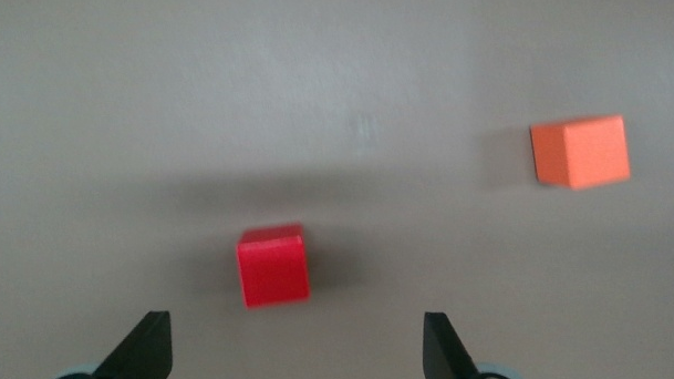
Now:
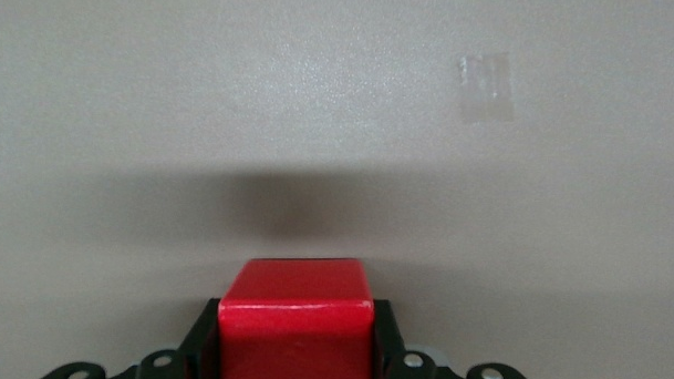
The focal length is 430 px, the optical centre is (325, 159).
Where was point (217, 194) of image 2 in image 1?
[227, 190]
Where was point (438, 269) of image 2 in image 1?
[342, 225]
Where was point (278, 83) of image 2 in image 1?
[257, 133]
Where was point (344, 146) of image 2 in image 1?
[292, 164]
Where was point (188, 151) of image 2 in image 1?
[212, 168]
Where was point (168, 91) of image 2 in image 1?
[201, 138]
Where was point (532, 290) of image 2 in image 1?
[391, 235]
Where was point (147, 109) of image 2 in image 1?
[190, 148]
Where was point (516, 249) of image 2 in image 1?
[382, 214]
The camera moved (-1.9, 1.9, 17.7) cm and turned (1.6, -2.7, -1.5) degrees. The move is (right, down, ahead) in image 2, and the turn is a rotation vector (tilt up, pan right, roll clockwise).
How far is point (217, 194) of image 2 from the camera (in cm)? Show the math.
In image 1: (227, 190)
Lens distortion: small
Without the rotation = (227, 190) rotated by (-1.6, 2.7, 1.5) degrees = (247, 199)
Parallax in x = 247 - 217 = 30 px
Pixels from centre = 247 - 325 = -78 px
Depth = (focal length * move right - pixels from centre * move ahead) / parallax = (430 * (-1.9) - (-78) * 17.7) / 30 = (-817 - (-1380.6)) / 30 = 563.6 / 30 = 18.8 cm
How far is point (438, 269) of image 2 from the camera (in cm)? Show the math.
In image 1: (342, 225)
Lens distortion: small
Without the rotation = (342, 225) rotated by (-1.6, 2.7, 1.5) degrees = (361, 238)
Parallax in x = 361 - 438 = -77 px
Pixels from centre = 361 - 325 = 36 px
Depth = (focal length * move right - pixels from centre * move ahead) / parallax = (430 * (-1.9) - 36 * 17.7) / (-77) = (-817 - 637.2) / (-77) = -1454.2 / (-77) = 18.9 cm
